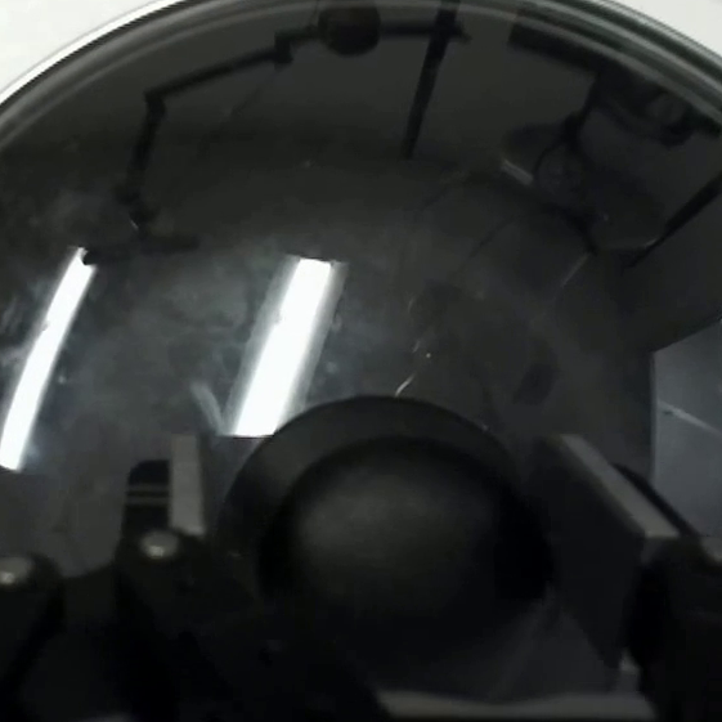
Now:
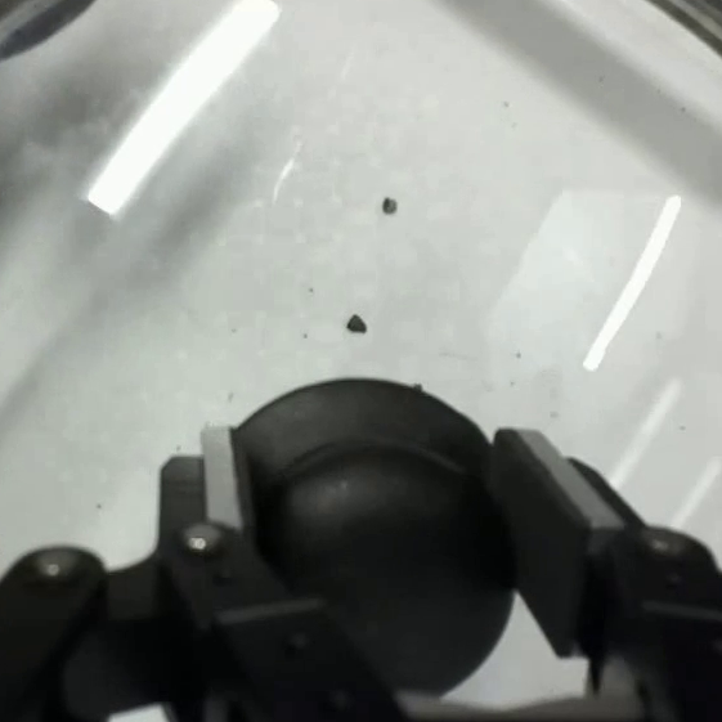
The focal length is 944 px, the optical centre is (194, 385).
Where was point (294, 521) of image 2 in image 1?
moved
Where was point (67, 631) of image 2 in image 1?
on the gripper
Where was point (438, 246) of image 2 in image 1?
out of view
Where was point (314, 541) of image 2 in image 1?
moved
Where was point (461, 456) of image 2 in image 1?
moved
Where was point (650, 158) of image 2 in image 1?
out of view
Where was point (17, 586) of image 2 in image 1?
on the gripper
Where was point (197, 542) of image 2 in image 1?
on the gripper
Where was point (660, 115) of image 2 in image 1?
out of view
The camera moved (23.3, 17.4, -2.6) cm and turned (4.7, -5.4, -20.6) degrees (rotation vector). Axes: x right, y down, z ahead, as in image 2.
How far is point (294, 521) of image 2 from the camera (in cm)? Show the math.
In image 1: it moved, so can't triangulate
Estimated depth ≈ 15.1 cm
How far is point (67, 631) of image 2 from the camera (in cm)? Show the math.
In image 1: it moves with the camera, so can't triangulate
Estimated depth ≈ 10.5 cm
